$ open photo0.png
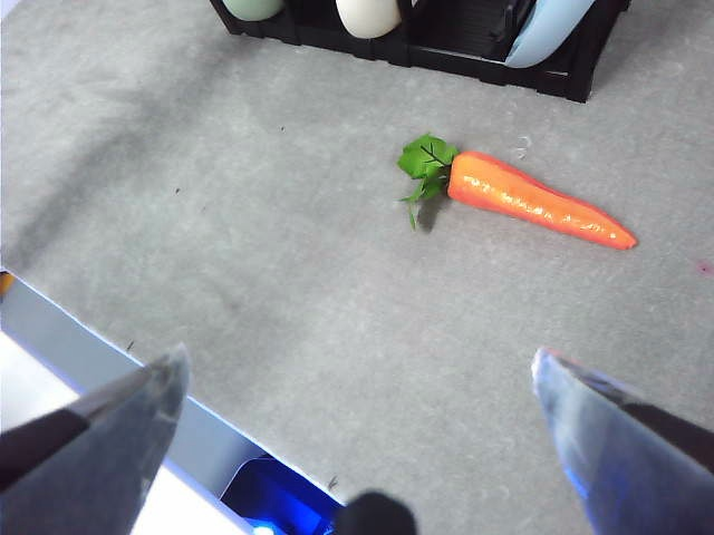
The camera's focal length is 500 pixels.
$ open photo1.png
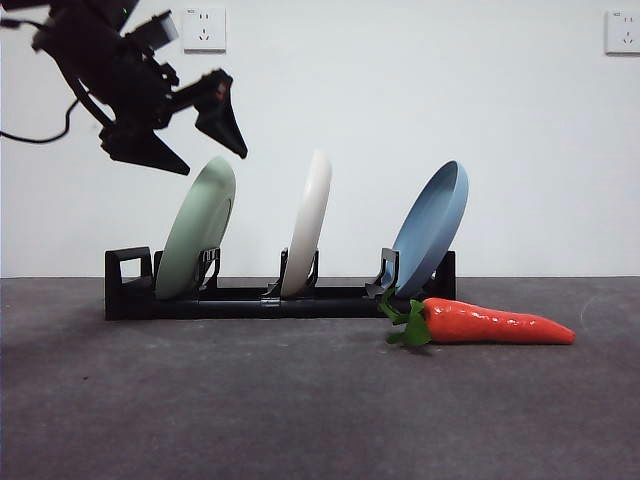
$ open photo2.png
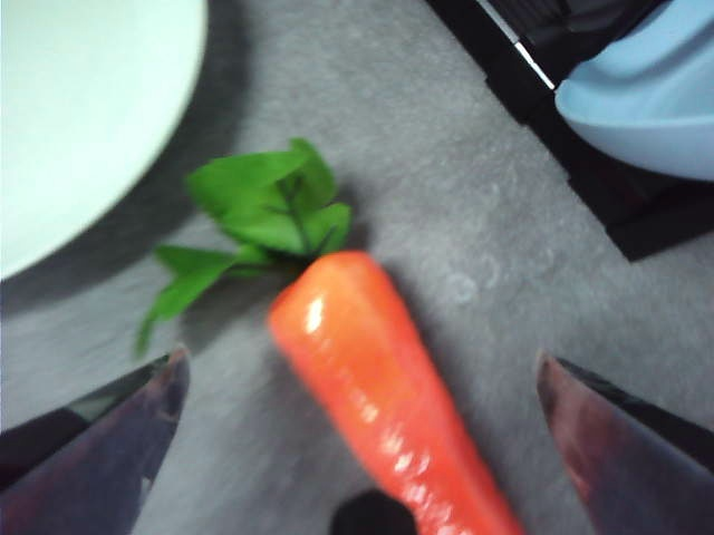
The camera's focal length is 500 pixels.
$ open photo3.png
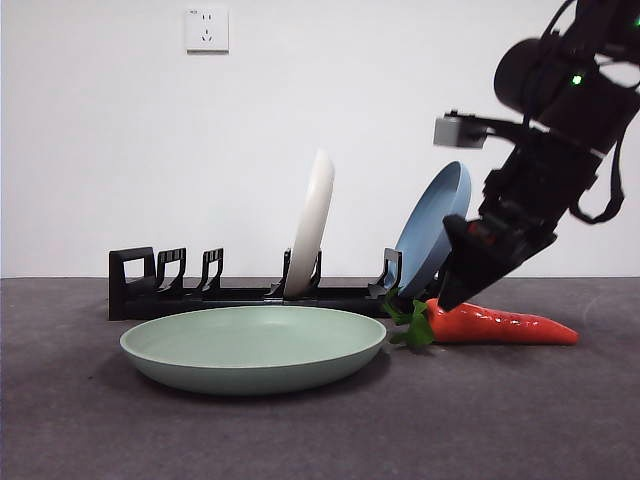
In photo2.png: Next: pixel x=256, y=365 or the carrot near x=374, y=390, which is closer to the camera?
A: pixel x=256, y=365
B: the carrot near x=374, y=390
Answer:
B
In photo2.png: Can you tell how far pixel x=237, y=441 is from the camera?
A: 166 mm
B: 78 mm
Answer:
A
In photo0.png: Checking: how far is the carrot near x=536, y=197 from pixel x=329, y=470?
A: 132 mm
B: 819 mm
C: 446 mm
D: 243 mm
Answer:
D
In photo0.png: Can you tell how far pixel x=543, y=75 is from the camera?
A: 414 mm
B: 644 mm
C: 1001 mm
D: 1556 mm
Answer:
A
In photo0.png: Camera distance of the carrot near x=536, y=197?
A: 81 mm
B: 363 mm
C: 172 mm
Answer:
B
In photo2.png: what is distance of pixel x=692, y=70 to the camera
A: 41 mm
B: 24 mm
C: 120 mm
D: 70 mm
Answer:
C
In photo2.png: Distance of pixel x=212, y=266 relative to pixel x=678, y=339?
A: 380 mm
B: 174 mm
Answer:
B
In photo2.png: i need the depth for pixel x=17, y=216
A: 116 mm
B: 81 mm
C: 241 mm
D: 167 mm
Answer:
D
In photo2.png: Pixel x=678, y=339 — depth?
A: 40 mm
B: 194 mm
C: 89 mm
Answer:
B
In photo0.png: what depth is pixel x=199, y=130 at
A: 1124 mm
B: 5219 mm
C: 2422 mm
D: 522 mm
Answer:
D
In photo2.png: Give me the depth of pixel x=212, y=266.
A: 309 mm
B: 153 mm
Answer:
B
